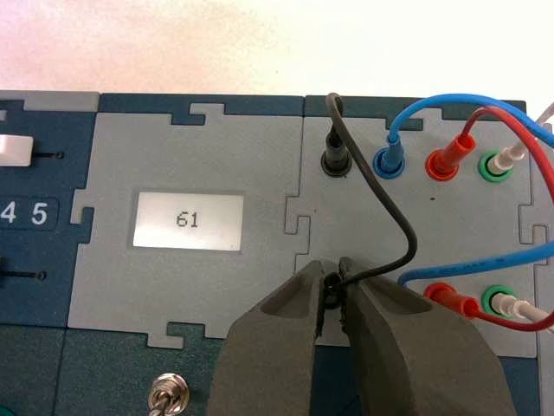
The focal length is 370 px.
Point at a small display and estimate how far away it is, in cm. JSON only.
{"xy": [183, 220], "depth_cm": 16.9}
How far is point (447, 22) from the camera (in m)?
0.270
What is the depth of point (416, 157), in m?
0.166
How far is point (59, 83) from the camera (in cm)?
28.1
